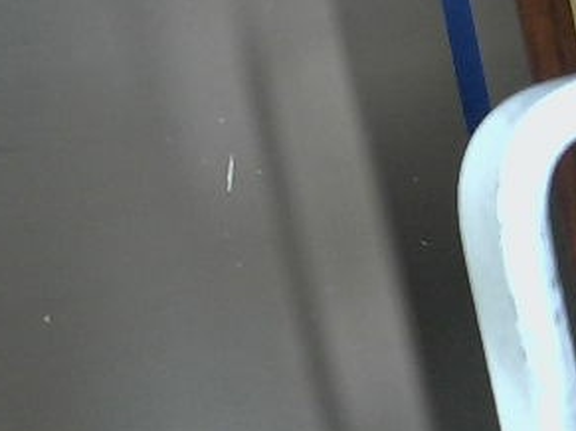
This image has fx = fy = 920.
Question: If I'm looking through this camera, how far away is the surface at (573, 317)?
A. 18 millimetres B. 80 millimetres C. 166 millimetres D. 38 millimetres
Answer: C

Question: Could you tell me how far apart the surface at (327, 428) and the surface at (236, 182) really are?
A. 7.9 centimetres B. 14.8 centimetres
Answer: A

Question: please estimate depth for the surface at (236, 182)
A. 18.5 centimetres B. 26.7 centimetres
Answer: B

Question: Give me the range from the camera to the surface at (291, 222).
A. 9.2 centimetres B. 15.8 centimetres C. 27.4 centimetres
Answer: C

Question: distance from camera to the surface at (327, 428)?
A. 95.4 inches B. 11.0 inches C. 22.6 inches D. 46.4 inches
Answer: B

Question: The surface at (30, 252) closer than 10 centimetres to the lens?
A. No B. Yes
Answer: A

